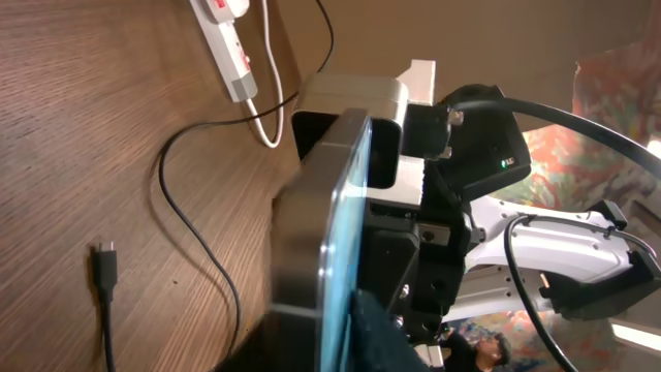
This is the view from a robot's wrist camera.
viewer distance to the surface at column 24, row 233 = 18 centimeters.
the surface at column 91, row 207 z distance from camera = 22 centimeters.
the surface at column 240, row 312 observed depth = 37 centimeters.
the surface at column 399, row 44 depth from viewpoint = 75 centimeters.
